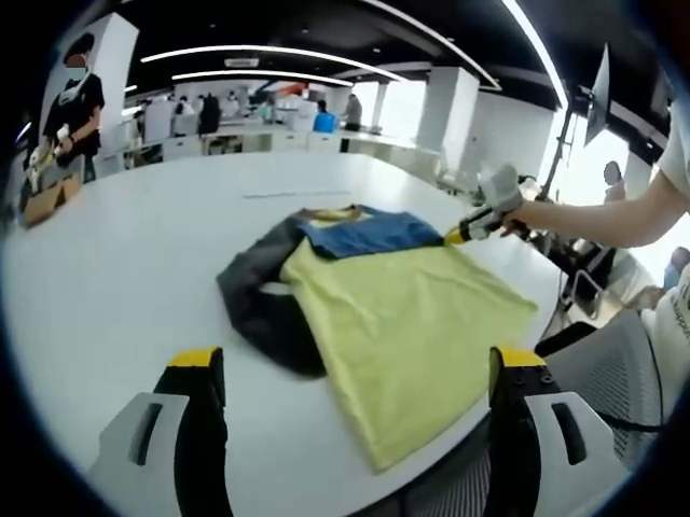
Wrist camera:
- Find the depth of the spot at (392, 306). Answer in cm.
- About 29 centimeters.
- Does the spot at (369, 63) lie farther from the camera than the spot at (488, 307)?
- Yes.
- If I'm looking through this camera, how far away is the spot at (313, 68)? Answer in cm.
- About 481 centimeters.
